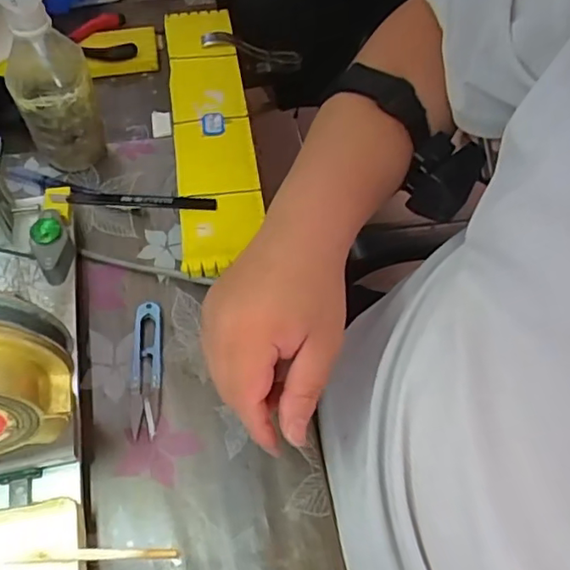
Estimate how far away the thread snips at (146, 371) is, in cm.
44.1
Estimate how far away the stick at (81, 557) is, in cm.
33.2
